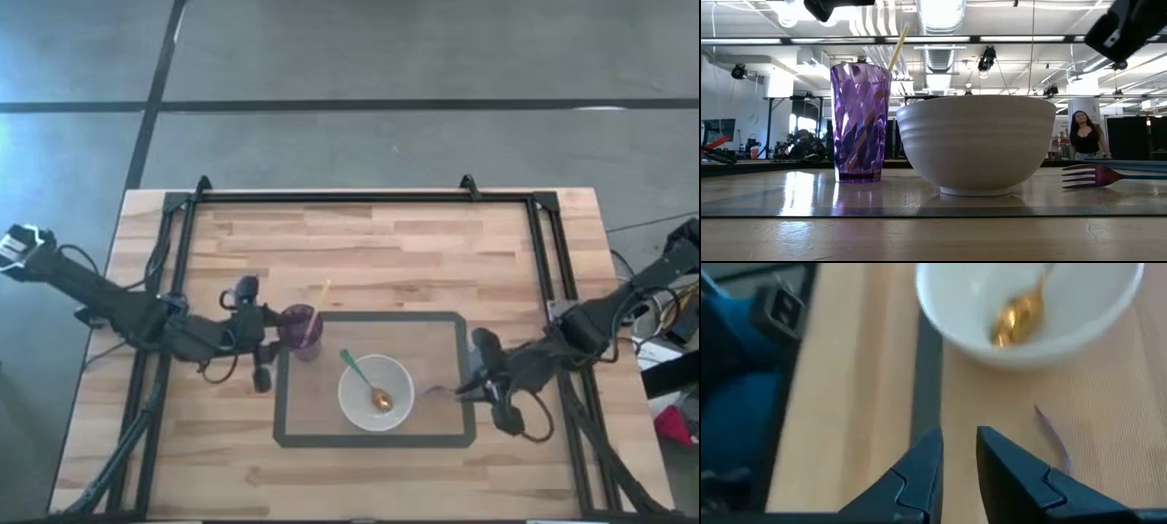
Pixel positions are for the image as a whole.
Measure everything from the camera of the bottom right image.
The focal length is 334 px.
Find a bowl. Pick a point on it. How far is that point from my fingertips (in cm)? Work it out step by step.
Where the fingertips would meet: at (966, 443), depth ≈ 10.9 cm
Bowl: at (1028, 277), depth ≈ 29.0 cm
Forward = object depth - fingertip depth = 29.0 - 10.9 = 18.1 cm
Right of the fingertips ≈ 7.2 cm
Down from the fingertips ≈ -11.5 cm
Straight-line distance = √(forward² + right² + down²) = √(18.1² + 7.2² + (-11.5)²) = 22.6 cm
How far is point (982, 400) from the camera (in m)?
0.272
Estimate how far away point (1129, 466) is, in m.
0.223
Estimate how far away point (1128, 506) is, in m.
0.214
